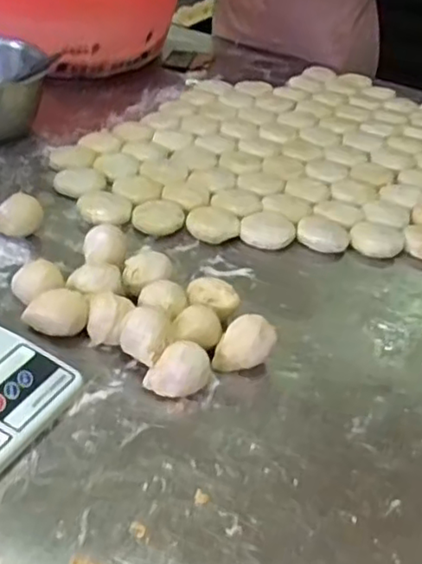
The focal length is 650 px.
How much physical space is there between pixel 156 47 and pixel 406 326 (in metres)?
0.655

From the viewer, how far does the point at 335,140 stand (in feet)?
2.915

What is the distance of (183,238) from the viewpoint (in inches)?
27.47

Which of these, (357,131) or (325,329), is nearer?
(325,329)

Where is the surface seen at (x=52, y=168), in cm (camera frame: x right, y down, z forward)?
(-18.9, -13.4, 78.7)

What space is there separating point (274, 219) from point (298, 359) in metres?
0.209

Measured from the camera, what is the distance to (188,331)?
0.540 m

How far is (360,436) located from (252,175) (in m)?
0.398

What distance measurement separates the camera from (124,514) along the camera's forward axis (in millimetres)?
423

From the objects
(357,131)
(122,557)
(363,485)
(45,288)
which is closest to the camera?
(122,557)

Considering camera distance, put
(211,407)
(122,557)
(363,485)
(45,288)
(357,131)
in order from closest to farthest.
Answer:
(122,557) → (363,485) → (211,407) → (45,288) → (357,131)

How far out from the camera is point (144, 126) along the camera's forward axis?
880mm

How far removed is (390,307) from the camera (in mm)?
641

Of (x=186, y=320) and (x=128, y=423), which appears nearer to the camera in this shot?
(x=128, y=423)

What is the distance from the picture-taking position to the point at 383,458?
0.479 metres

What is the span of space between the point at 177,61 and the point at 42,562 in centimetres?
89.0

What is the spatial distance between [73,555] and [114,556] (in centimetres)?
2.6

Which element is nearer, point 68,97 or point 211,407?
point 211,407

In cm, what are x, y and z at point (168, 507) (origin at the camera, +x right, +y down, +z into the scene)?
(-2.9, 15.3, 42.9)

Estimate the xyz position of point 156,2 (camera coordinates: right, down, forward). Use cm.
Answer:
(-8.0, -40.4, 98.9)

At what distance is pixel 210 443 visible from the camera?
480mm

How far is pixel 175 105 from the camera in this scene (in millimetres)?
953

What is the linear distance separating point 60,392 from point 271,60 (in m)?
0.845
